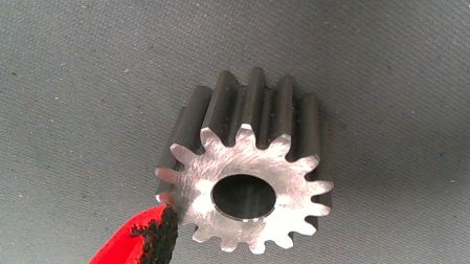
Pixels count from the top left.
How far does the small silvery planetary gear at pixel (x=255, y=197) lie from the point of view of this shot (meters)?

About 0.097m.

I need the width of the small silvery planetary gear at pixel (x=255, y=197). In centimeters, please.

Close to 3.5cm.

